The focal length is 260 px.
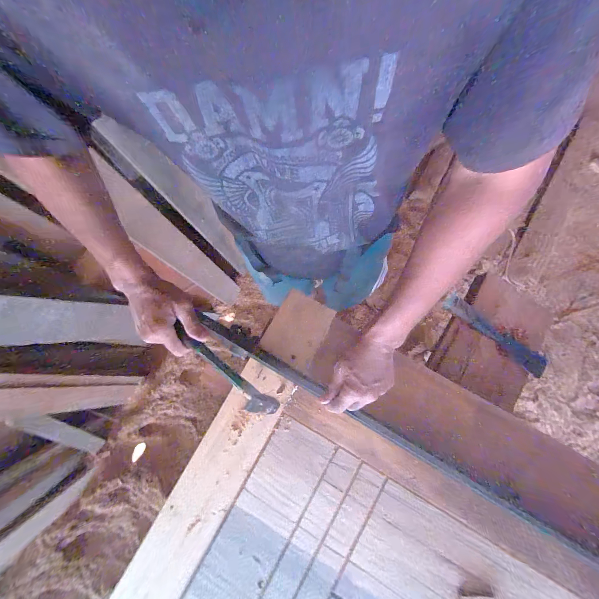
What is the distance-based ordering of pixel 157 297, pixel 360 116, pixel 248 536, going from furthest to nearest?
pixel 248 536 > pixel 157 297 > pixel 360 116

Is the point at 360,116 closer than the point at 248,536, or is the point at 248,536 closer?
the point at 360,116

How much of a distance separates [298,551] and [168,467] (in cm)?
89.2

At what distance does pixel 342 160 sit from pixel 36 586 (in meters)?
1.57

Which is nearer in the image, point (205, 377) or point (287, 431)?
point (287, 431)

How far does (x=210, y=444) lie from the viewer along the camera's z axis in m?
0.47

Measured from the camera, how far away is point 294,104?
0.18 m

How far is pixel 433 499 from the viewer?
427mm

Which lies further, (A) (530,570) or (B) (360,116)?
(A) (530,570)

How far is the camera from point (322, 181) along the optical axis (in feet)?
0.80

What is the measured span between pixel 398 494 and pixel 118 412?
3.644 feet

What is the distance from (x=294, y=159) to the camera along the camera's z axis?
8.49 inches

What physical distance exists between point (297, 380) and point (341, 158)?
37.0 cm

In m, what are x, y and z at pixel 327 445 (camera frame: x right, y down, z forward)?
(0.050, 0.256, 0.464)

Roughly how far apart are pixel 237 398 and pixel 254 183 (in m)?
0.37

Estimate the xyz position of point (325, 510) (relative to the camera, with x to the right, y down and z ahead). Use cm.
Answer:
(4.5, 35.5, 44.5)

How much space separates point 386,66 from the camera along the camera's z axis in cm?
16.4

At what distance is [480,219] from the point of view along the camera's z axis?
289 millimetres

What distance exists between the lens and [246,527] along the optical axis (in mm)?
442

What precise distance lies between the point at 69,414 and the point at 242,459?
2.898 ft

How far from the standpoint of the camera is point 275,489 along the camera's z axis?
1.495ft

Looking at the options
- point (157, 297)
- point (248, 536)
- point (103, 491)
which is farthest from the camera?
point (103, 491)

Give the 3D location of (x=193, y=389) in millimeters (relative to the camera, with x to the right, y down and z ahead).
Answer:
(-460, 389, 1147)
